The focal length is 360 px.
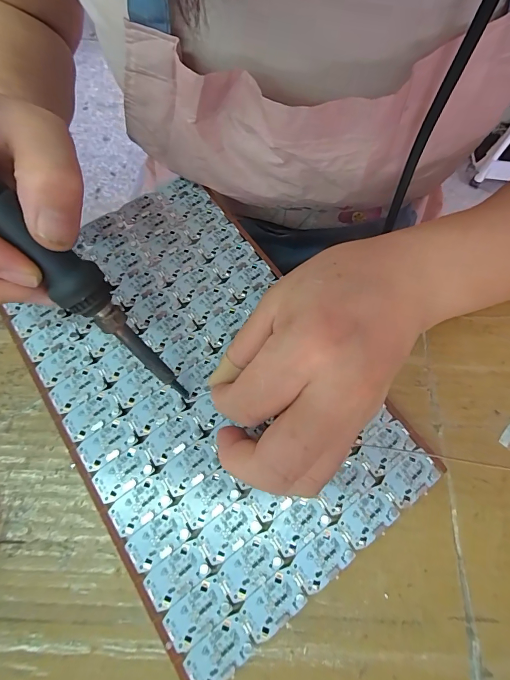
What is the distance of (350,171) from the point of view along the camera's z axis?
0.19 m

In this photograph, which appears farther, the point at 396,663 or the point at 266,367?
the point at 396,663

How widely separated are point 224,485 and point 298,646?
77mm

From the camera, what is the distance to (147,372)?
214 mm

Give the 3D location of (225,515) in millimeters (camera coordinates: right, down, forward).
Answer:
(-15, 87, 192)

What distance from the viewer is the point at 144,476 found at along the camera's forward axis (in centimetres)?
19.7

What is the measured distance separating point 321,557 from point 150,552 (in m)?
0.08

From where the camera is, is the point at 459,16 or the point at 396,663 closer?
the point at 459,16

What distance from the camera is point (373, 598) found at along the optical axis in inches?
7.32

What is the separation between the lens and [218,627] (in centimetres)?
17.7

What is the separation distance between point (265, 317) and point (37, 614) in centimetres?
17.5

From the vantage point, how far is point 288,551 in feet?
0.61

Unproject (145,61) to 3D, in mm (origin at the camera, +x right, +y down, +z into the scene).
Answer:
(-59, -151, 184)

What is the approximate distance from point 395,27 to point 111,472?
0.26 m

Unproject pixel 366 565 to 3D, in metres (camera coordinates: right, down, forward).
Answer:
(0.055, 0.110, 0.191)

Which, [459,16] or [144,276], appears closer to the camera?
[459,16]

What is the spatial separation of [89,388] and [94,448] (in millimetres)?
33

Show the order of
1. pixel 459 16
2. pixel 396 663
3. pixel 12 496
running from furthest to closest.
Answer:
pixel 12 496 > pixel 396 663 > pixel 459 16

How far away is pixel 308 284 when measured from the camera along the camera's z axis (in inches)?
6.10

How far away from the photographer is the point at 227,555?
0.19m

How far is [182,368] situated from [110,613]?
119mm

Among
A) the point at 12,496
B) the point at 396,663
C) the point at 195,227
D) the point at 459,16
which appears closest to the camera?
the point at 459,16

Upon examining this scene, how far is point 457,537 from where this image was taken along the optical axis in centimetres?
19.4
